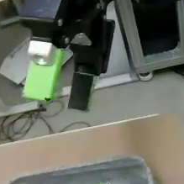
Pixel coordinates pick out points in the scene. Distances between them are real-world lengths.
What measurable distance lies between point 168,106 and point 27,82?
4.813ft

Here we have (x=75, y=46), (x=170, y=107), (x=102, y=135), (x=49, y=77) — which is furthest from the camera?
(x=170, y=107)

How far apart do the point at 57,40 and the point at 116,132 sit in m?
0.37

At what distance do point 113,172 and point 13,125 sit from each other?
147.1cm

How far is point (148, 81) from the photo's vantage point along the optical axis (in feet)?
5.73

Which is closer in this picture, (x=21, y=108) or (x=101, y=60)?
(x=101, y=60)

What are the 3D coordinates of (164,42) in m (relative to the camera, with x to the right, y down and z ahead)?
(0.395, -0.278, 1.643)

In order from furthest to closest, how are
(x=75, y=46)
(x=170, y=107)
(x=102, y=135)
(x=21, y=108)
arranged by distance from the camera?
(x=21, y=108), (x=170, y=107), (x=102, y=135), (x=75, y=46)

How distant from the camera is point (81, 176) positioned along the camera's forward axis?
0.44 metres

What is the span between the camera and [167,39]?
5.359 ft

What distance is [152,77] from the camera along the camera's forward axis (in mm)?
1757

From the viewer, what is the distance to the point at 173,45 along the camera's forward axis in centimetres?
164.7

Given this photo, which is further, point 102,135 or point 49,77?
point 102,135

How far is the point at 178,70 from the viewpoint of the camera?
174.0cm

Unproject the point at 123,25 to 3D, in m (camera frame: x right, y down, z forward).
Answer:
(0.149, -0.331, 1.489)

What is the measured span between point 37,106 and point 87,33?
1636 mm

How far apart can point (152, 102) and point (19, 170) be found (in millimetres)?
1196

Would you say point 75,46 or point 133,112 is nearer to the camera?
point 75,46

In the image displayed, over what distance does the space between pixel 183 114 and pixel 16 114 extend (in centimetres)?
100.5

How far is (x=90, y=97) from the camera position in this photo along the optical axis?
0.993 ft

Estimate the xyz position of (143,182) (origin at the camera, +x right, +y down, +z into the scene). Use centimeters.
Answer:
(7.5, 13.6, 44.2)

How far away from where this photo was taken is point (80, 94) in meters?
0.30

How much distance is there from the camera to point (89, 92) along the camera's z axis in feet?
0.99
